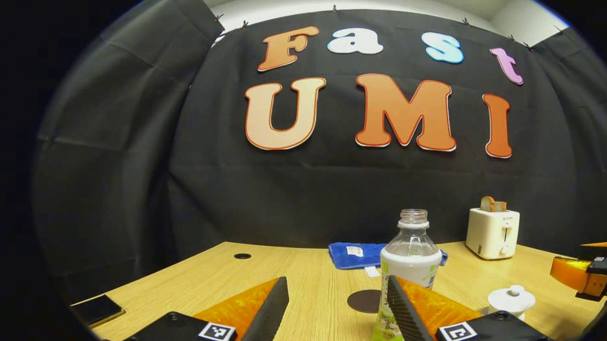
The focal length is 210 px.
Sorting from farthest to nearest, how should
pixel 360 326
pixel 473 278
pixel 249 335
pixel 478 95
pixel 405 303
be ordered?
pixel 478 95 → pixel 473 278 → pixel 360 326 → pixel 405 303 → pixel 249 335

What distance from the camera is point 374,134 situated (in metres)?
0.661

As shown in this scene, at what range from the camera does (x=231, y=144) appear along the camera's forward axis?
75.2 centimetres

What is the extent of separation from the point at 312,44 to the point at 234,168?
0.692 metres

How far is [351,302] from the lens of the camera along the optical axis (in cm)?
30.4

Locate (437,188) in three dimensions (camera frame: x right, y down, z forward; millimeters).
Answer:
(460, 63, 601)

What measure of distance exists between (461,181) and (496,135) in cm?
31.0

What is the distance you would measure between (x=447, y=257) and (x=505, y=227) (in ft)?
0.691

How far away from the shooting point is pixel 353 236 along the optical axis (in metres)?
0.653

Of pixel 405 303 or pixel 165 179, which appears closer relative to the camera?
pixel 405 303

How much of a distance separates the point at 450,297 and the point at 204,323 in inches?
16.76

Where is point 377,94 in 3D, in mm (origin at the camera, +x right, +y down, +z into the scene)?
(253, -321, 672)

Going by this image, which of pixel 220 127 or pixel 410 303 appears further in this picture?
pixel 220 127

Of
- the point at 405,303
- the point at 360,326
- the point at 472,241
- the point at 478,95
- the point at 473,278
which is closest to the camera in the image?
the point at 405,303

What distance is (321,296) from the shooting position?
13.39 inches

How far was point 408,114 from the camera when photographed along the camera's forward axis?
64.3 centimetres

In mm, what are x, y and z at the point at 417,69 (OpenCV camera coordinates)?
(440, -498, 668)

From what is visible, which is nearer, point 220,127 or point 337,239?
point 337,239

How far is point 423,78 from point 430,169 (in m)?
0.435

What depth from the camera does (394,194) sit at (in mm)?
639

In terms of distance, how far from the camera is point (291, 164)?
70.8 cm

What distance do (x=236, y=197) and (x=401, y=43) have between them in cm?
102.2

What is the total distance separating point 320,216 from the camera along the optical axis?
676mm
